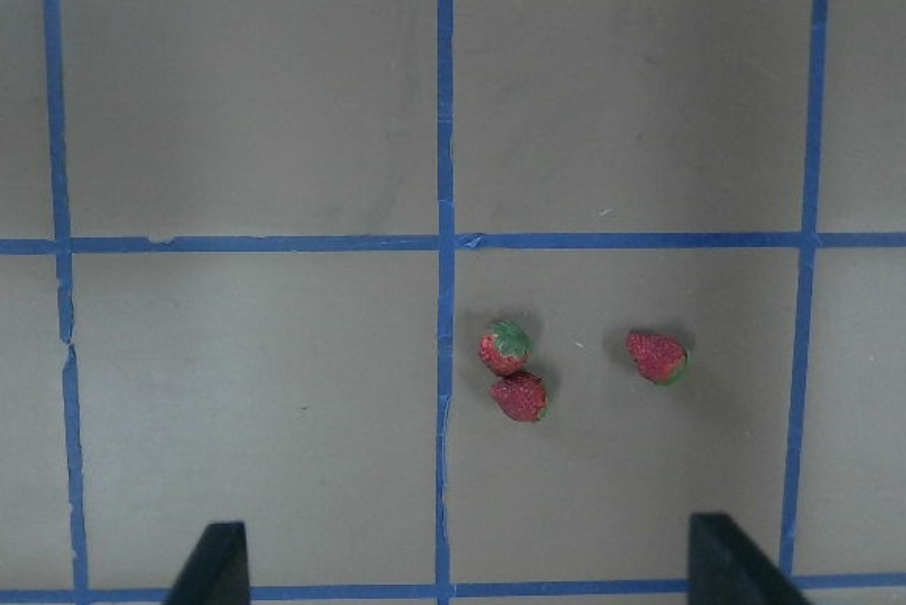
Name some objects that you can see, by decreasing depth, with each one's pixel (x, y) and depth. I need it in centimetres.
red strawberry: [661, 360], 45.0 cm
red strawberry: [522, 394], 44.9 cm
red strawberry: [505, 347], 44.2 cm

